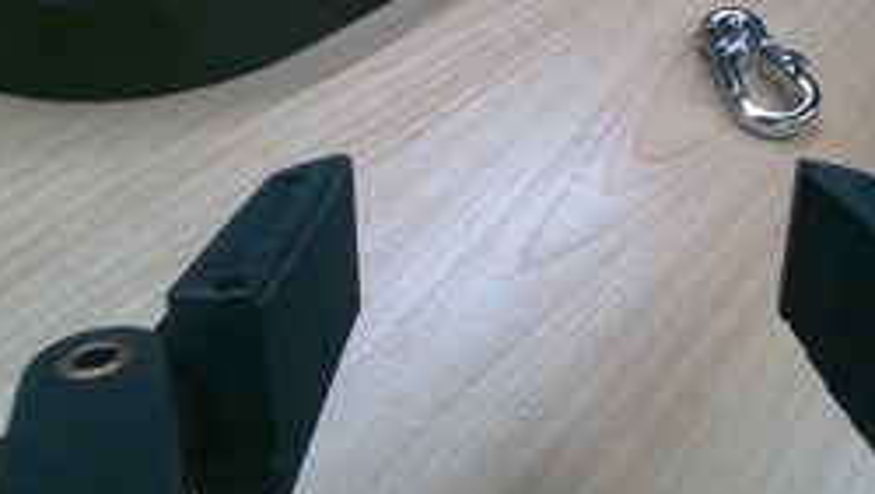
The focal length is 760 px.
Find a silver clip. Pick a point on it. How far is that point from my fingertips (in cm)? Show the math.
Where the fingertips would meet: at (565, 219), depth ≈ 11.4 cm
Silver clip: at (733, 36), depth ≈ 21.8 cm
Ahead = object depth - fingertip depth = 21.8 - 11.4 = 10.4 cm
Right of the fingertips ≈ 5.7 cm
Down from the fingertips ≈ -4.5 cm
Straight-line distance = √(ahead² + right² + down²) = √(10.4² + 5.7² + (-4.5)²) = 12.7 cm
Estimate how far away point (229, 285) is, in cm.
7.1
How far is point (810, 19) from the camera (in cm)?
24.1
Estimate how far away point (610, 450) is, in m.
0.14
